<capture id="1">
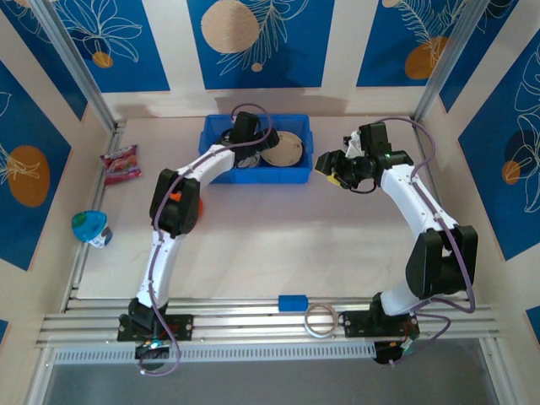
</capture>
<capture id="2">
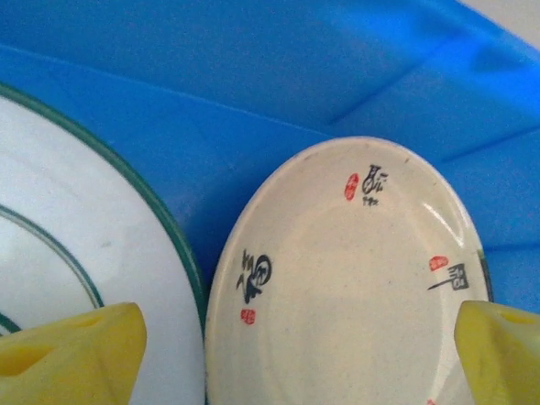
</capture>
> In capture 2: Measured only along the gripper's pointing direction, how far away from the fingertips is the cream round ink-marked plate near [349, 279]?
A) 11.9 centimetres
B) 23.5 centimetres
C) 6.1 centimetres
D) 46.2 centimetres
C
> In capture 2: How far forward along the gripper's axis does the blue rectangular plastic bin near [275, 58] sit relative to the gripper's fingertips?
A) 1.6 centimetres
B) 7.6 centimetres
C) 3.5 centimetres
B
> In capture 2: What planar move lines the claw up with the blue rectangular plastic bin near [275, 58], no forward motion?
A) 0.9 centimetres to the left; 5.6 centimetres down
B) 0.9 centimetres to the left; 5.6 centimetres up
B
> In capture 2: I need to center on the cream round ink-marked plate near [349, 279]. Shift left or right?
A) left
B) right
B
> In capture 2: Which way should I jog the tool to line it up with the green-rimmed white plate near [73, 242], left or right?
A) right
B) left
B
